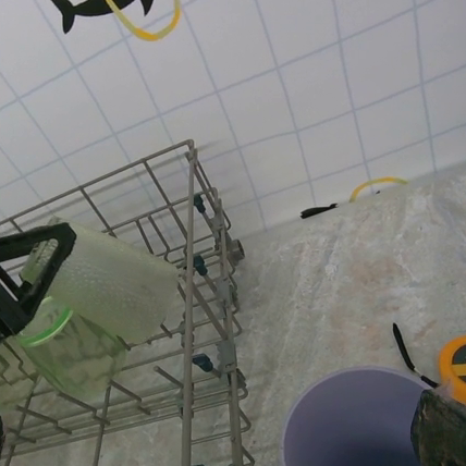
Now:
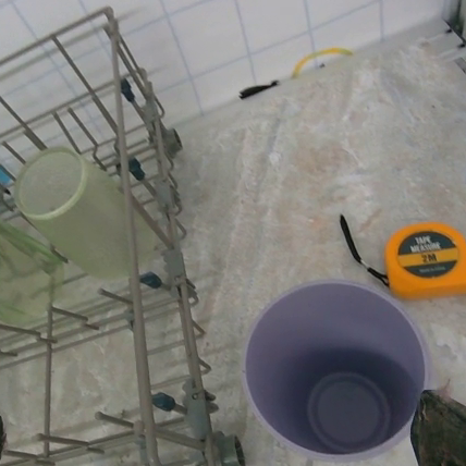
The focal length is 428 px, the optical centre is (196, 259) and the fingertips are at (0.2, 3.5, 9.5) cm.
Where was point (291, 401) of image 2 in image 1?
out of view
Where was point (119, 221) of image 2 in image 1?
[179, 309]
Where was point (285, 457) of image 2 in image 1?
out of view
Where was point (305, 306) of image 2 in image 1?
[346, 393]
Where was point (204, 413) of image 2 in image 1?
out of view
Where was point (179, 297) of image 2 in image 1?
[228, 386]
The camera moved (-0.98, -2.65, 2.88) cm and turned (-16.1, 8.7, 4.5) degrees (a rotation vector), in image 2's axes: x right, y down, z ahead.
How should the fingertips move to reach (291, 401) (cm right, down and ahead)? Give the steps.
Match in image 1: out of view, so can't triangulate
Depth by eye ≈ 28.4 cm
Right of the camera = (x - centre x) * depth / focal length = (291 - 196) * 28.4 / 428 = 6.3 cm
Down from the camera = (y - centre y) * depth / focal length = (401 - 259) * 28.4 / 428 = 9.4 cm
Offset = (right, down, depth) - fingertips = (6.3, 9.4, 28.4) - (0.2, 3.5, 9.5) = (6.1, 5.9, 18.9) cm
Between the fingers? no
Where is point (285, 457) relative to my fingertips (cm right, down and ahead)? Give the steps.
Match in image 1: out of view, so can't triangulate
Depth by eye ≈ 30.4 cm
Right of the camera ≈ 6.4 cm
Down from the camera ≈ 14.2 cm
Offset = (right, down, depth) - fingertips = (6.4, 14.2, 30.4) - (0.2, 3.5, 9.5) = (6.2, 10.7, 20.9) cm
Between the fingers? no
